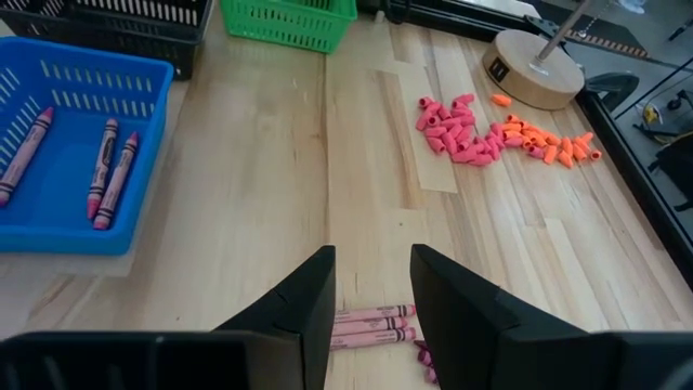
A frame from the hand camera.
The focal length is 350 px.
<question>A person stands in front of the camera, facing it. Which of their hands, right or left, is nearer to the magenta crayon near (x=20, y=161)?</question>
<answer>Right.</answer>
<question>Does the magenta crayon appear somewhere other than right of the photo's centre?</question>
<answer>Yes.</answer>
